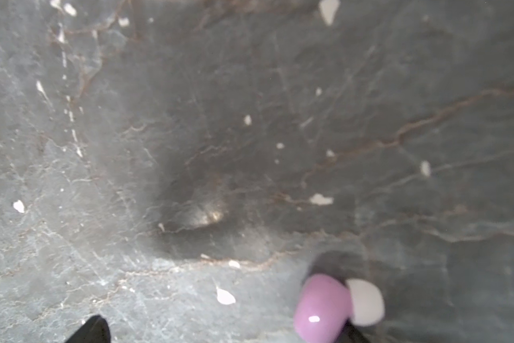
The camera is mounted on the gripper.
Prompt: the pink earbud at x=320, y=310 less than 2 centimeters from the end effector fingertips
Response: nope

